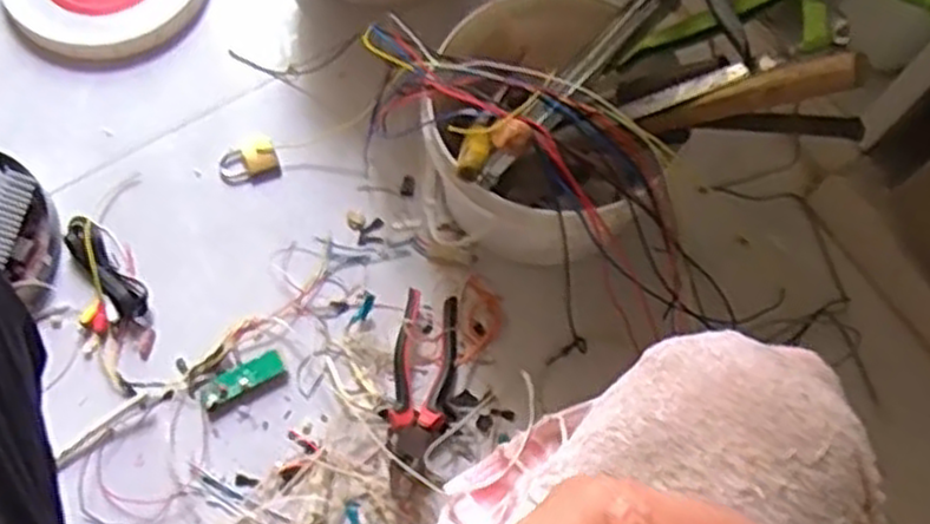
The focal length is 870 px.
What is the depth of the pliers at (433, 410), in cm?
82.0
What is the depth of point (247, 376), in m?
0.828
